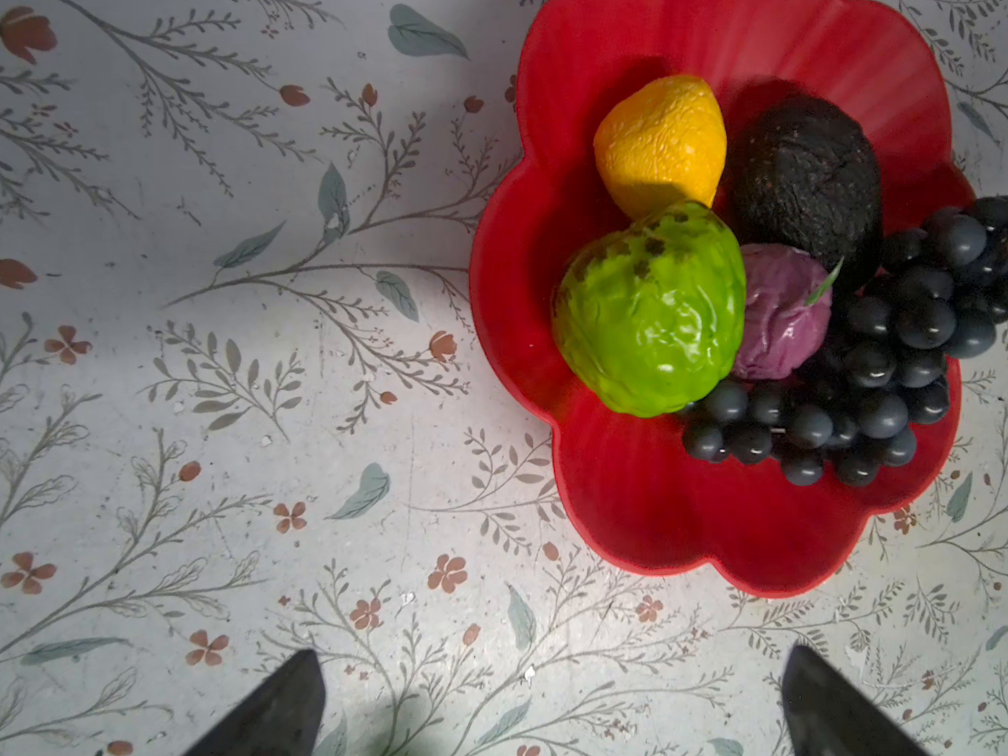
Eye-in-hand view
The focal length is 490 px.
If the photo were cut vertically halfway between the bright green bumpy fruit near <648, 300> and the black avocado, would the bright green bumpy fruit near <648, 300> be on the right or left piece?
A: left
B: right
A

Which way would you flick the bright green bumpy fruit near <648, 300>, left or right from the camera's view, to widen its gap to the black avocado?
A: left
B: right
A

